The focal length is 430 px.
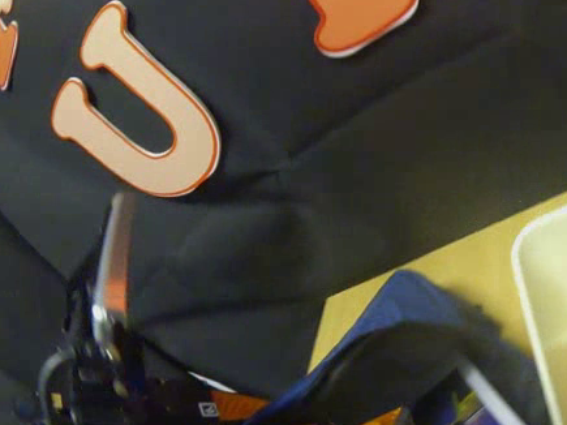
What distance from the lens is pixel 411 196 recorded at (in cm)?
56.0

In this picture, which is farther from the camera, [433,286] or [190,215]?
[190,215]

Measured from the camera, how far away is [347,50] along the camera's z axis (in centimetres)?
40.2

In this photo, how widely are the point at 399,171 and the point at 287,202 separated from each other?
7.03 inches

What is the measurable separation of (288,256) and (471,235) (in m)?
0.314

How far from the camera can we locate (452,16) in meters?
0.345

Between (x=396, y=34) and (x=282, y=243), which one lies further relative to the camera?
(x=282, y=243)

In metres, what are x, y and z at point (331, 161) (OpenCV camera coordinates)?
(0.060, -0.073, 0.527)

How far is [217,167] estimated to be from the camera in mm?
570

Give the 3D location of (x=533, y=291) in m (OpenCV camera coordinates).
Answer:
(0.192, 0.072, 0.276)

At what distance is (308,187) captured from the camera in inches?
22.57

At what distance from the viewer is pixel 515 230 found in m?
0.547

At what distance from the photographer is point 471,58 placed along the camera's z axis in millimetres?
375

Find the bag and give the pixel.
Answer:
[396,342]

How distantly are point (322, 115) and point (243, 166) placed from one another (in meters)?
0.143

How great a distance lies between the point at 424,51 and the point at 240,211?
374mm

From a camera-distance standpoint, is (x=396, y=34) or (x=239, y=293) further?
(x=239, y=293)

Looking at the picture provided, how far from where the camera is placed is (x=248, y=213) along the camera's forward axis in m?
0.643
